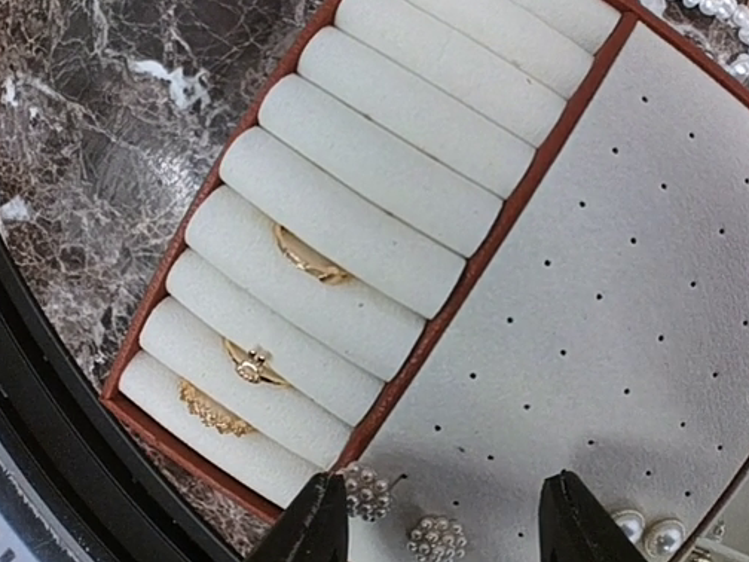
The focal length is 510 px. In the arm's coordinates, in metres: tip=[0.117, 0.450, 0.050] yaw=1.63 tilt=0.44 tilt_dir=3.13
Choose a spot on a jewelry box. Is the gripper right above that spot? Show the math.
Jewelry box: pixel (501, 244)
Spot straight below the gripper: (442, 469)
Offset right in the picture ≈ 0.013 m
Offset up in the picture ≈ 0.050 m
Picture right, in the arm's axes = (cos(yaw), sin(yaw)) = (cos(1.63), sin(1.63)) = (-0.059, 0.998)
Picture up, in the arm's axes = (-sin(yaw), cos(yaw)) = (-0.998, -0.059)
Move = offset right × picture right + offset up × picture up = 0.013 × (-0.059, 0.998) + 0.050 × (-0.998, -0.059) = (-0.051, 0.010) m
Target = tip + move = (0.117, 0.450) + (-0.051, 0.010) = (0.066, 0.460) m
Length of the move = √((-0.051)² + 0.010²) = 0.052 m
Lined up (within 0.02 m)? 0.052 ≥ 0.02, so no
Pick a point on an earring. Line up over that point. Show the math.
Earring: pixel (437, 541)
Spot straight below the gripper: (442, 469)
Offset right in the picture ≈ -0.001 m
Offset up in the picture ≈ -0.019 m
Picture right, in the arm's axes = (cos(yaw), sin(yaw)) = (cos(1.63), sin(1.63)) = (-0.059, 0.998)
Picture up, in the arm's axes = (-sin(yaw), cos(yaw)) = (-0.998, -0.059)
Move = offset right × picture right + offset up × picture up = -0.001 × (-0.059, 0.998) + (-0.019) × (-0.998, -0.059) = (0.019, 0.000) m
Target = tip + move = (0.117, 0.450) + (0.019, 0.000) = (0.136, 0.450) m
Length of the move = √(0.019² + 0.000²) = 0.019 m
Lined up to begin with (within 0.02 m)? 0.019 < 0.02, so yes
